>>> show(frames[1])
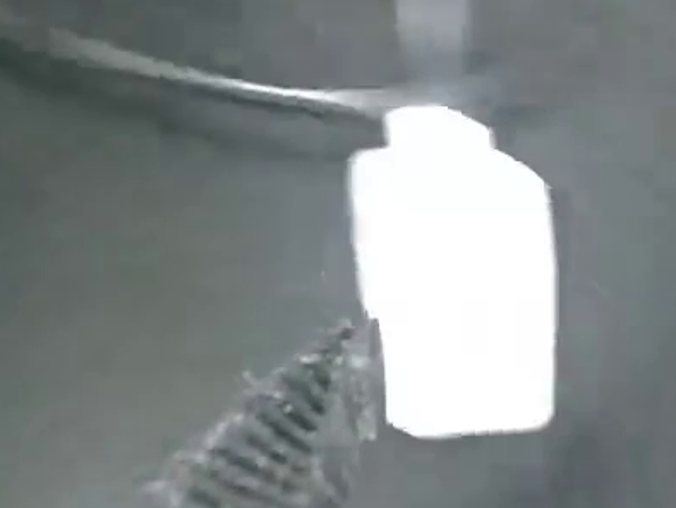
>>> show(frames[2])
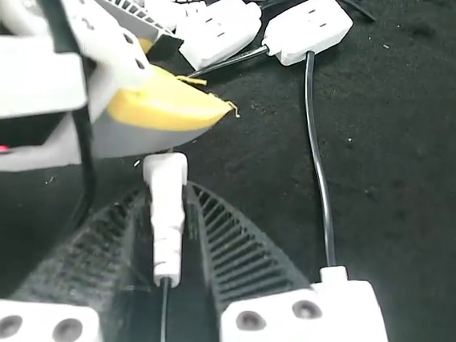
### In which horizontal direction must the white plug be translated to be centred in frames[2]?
left

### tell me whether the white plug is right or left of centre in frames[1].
right

